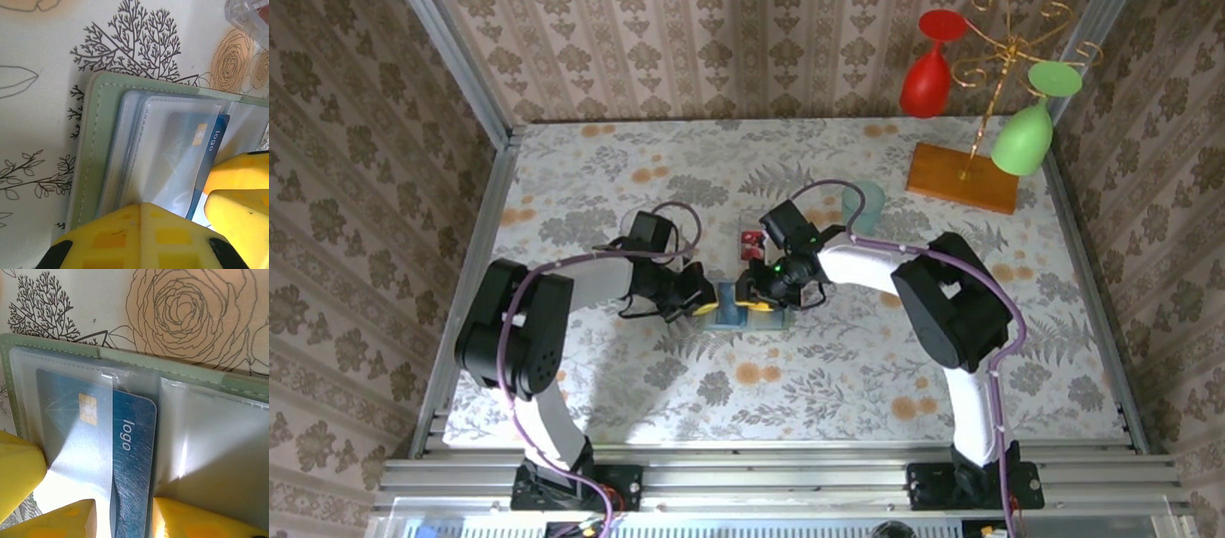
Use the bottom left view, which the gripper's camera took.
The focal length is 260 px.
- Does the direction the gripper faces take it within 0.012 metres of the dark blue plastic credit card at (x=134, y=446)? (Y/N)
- N
